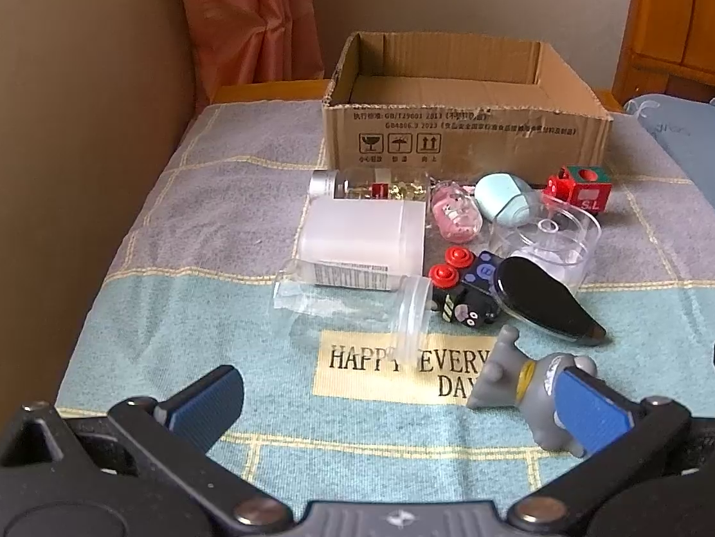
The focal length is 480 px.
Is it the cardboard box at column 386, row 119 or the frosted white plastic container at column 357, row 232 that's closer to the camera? frosted white plastic container
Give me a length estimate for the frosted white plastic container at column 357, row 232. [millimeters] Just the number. 80
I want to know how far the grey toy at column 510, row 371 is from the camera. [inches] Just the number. 9.4
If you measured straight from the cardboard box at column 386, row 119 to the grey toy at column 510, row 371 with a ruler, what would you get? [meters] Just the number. 0.227
